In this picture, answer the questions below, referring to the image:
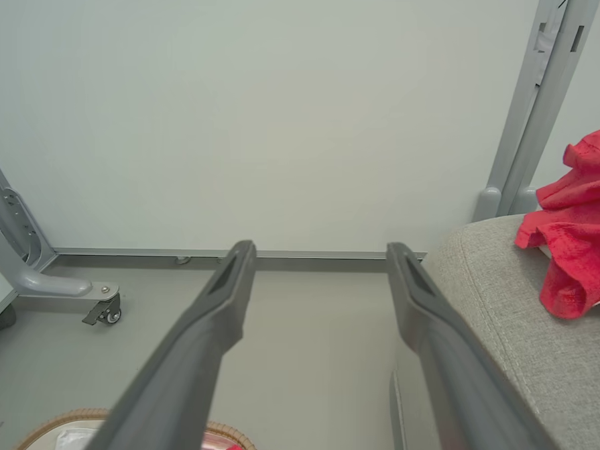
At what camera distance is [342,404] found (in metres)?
0.52

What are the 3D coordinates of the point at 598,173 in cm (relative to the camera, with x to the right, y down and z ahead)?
(23.3, -4.0, 24.3)

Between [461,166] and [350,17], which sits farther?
[461,166]

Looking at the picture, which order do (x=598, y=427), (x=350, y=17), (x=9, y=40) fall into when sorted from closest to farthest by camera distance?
(x=598, y=427) < (x=350, y=17) < (x=9, y=40)

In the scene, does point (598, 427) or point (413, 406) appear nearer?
point (598, 427)

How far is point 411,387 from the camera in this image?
0.35 meters

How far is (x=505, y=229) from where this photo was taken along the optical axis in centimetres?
32.9

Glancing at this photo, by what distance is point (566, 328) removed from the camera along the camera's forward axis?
22.1 cm

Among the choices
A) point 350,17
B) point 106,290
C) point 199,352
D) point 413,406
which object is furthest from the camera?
point 106,290

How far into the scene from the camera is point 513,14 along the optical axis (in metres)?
0.44

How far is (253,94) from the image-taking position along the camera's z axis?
1.769 feet

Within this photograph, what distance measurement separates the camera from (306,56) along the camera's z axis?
1.642 feet

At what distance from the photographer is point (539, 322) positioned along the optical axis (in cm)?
23.2

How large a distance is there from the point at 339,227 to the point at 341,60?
31.3 centimetres

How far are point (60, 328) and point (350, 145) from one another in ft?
2.30

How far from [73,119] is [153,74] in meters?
0.19

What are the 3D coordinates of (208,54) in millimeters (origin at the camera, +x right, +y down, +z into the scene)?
(-142, -265, 510)

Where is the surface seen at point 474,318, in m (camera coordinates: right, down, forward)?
(0.145, 0.078, 0.267)

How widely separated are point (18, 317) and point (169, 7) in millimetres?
717

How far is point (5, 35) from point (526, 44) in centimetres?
80.7

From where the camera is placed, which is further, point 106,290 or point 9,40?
point 106,290

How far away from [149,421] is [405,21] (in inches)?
21.64

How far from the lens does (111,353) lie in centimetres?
63.3
